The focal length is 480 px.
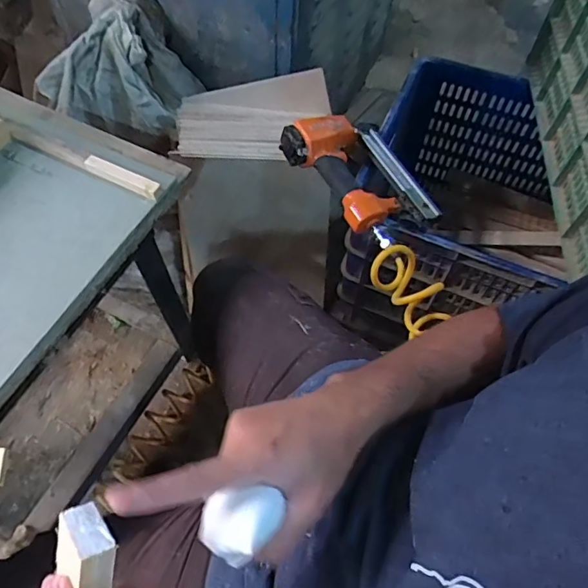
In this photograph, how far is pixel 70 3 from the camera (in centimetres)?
87.5

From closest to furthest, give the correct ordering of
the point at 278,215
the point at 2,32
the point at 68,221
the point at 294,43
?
the point at 68,221
the point at 294,43
the point at 278,215
the point at 2,32

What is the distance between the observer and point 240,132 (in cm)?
79.7

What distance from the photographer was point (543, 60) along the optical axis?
32.50 inches

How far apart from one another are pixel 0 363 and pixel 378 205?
0.502 m

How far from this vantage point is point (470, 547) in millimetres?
241

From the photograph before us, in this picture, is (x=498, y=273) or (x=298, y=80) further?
(x=298, y=80)

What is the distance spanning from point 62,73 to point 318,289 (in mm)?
580

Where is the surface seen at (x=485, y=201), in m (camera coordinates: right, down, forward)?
(0.410, -0.198, 1.027)

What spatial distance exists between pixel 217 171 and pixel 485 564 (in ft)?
2.311

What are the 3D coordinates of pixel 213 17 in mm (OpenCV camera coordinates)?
(-128, -443, 765)

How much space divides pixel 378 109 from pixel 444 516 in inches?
43.82

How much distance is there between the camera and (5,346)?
0.507 m

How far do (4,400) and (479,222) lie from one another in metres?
0.913

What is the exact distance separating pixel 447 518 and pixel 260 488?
4.19 inches

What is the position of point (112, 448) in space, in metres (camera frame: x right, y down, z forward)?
(-0.338, 0.288, 0.891)

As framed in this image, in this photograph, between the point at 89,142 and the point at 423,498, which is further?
the point at 89,142

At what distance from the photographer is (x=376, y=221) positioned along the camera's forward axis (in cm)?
68.1

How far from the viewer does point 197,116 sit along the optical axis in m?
0.811

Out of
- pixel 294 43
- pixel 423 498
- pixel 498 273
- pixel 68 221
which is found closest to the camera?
pixel 423 498

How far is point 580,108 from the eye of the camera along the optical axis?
27.45 inches

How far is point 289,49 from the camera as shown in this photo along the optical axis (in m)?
0.768

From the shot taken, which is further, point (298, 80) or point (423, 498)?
point (298, 80)
